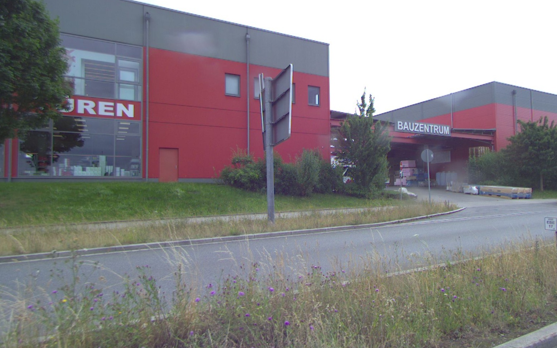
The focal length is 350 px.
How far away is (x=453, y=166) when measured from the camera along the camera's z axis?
42.4 meters

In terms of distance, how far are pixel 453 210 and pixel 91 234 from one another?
13503 mm

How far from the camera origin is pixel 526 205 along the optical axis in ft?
55.9

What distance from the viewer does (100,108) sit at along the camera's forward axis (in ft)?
69.6

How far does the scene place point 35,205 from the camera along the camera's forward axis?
47.1 ft

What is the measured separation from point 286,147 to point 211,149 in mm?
5698

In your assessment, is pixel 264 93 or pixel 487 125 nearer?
pixel 264 93

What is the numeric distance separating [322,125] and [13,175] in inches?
787

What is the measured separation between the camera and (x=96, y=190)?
670 inches

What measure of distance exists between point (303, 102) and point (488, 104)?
2421 cm

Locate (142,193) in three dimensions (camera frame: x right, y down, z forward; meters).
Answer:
(-6.49, 0.89, 17.07)

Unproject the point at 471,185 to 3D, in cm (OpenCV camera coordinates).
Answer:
(1667, 98, 2984)

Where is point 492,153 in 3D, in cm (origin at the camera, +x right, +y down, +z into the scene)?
(1987, -186, 3206)

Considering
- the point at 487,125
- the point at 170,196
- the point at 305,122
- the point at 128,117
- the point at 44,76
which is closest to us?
the point at 44,76

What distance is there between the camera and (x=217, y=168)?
866 inches

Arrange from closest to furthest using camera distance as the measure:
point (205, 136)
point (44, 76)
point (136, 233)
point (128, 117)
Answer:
point (136, 233) < point (44, 76) < point (128, 117) < point (205, 136)

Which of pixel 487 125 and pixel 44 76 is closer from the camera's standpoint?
pixel 44 76

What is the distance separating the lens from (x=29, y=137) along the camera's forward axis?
29.9 meters

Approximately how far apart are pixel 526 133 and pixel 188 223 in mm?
30108

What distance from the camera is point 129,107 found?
21899 millimetres

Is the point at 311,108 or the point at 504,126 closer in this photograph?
the point at 311,108

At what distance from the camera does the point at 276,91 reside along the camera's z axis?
39.5ft

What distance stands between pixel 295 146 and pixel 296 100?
11.3 feet
